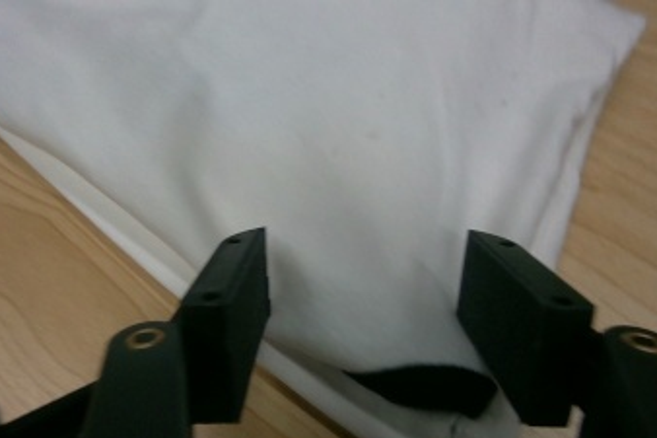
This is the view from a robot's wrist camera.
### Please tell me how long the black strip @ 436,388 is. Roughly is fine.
Maybe 3 cm.

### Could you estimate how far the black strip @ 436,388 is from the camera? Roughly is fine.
Estimated at 9 cm.

